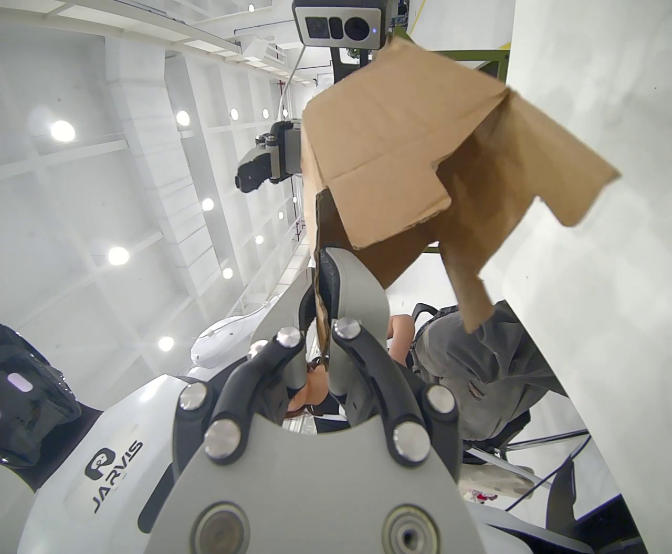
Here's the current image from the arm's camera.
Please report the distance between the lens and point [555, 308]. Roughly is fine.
The camera is 29 centimetres from point [555, 308].
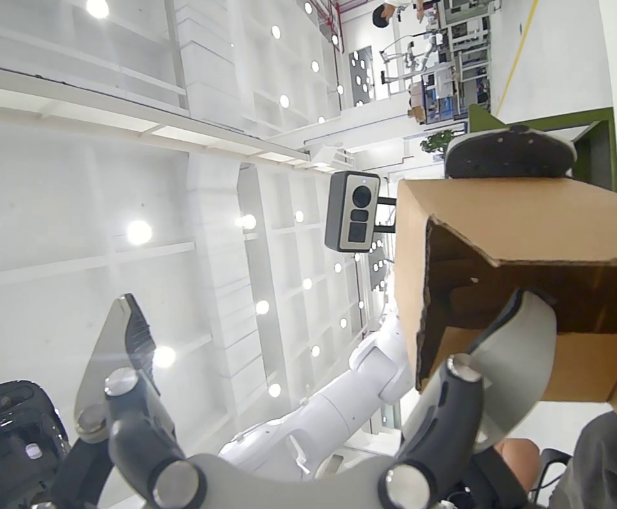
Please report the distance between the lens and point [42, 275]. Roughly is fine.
The camera is 340 centimetres from point [42, 275].
